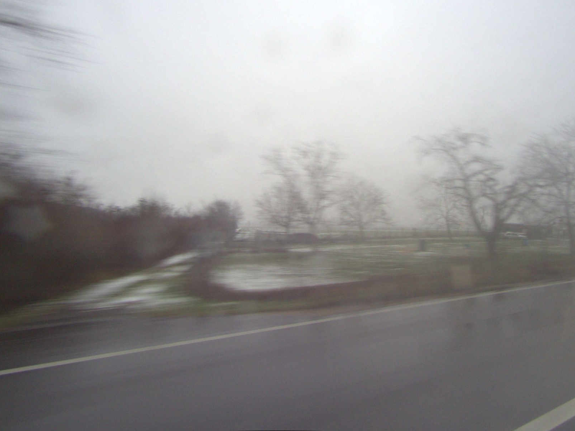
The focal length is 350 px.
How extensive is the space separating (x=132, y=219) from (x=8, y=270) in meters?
10.5

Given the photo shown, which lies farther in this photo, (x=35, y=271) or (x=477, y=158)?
(x=477, y=158)

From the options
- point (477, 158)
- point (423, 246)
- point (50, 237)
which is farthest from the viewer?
point (423, 246)

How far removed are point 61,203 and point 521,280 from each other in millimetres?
14191

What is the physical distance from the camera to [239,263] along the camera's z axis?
20460mm

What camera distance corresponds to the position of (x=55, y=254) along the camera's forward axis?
1137 cm

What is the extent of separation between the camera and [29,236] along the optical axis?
1005cm

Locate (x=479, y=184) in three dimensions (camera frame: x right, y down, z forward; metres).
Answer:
(13.57, -2.14, 25.28)

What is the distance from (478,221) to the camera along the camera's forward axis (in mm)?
25997

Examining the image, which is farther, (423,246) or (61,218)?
(423,246)

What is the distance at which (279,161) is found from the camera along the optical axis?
28541mm

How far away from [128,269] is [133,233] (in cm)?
197

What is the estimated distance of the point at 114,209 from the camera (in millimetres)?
16380

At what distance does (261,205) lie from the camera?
47337 mm

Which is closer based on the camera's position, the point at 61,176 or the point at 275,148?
the point at 61,176

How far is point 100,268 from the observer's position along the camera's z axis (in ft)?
47.0

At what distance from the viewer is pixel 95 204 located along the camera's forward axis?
1311 cm

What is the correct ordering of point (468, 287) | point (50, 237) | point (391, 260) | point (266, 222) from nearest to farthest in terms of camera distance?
point (468, 287), point (50, 237), point (391, 260), point (266, 222)

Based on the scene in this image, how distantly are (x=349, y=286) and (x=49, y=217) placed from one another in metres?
9.79

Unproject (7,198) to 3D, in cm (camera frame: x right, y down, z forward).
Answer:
(-745, -45, 927)

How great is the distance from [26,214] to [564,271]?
1764cm

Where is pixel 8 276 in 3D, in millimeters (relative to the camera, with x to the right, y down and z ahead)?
(-7465, 1567, 9318)

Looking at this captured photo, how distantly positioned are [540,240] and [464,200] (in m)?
7.62
